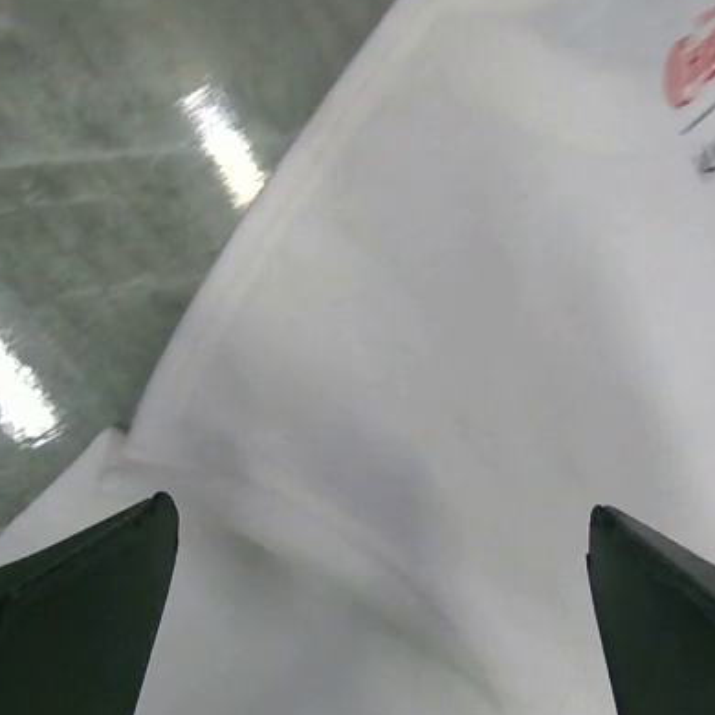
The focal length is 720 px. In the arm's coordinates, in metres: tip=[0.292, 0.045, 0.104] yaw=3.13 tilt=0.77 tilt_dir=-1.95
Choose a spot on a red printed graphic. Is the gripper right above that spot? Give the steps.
Red printed graphic: at (701, 57)
Where the gripper would land: (300, 439)
Offset right in the picture: about 0.141 m
Offset up in the picture: about 0.131 m
Picture right, in the arm's axes = (cos(yaw), sin(yaw)) = (cos(3.13), sin(3.13)) = (-1.000, 0.012)
Picture up, in the arm's axes = (-sin(yaw), cos(yaw)) = (-0.012, -1.000)
Move = offset right * picture right + offset up * picture up = 0.141 * (-1.000, 0.012) + 0.131 * (-0.012, -1.000) = (-0.143, -0.129) m
Goal = tip + move = (0.292, 0.045) + (-0.143, -0.129) = (0.149, -0.084) m
Length of the move = sqrt((-0.143)^2 + (-0.129)^2) = 0.193 m
Lined up (within 0.02 m)? 0.193 >= 0.02, so no
